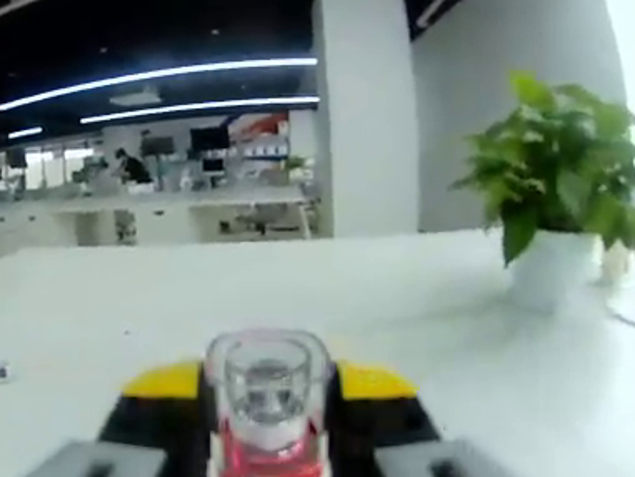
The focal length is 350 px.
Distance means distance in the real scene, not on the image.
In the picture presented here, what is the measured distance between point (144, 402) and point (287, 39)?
4.458 m

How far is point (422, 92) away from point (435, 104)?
413 millimetres

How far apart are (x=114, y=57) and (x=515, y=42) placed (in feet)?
14.915

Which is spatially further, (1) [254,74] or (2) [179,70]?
(1) [254,74]

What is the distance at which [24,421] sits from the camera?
219 millimetres

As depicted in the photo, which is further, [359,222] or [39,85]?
[39,85]

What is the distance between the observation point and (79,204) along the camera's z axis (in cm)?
255.1

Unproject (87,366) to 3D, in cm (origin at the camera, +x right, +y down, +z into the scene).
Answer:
(-27.6, 16.6, 34.4)

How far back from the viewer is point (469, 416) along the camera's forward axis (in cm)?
28.3

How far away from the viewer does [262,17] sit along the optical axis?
317.7 centimetres

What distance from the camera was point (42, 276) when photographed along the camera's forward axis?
2.147 ft

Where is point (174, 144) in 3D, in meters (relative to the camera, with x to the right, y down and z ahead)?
(-2.180, -1.441, 4.903)

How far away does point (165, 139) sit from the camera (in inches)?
191.78

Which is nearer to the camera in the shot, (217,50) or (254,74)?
(217,50)

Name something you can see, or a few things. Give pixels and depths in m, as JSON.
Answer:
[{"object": "desk", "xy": [437, 334], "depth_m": 0.451}, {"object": "bottle", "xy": [267, 459], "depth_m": 0.094}]

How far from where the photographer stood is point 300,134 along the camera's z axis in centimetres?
511.2

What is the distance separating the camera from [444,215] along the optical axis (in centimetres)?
354.1

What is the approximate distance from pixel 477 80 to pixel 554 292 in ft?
9.157
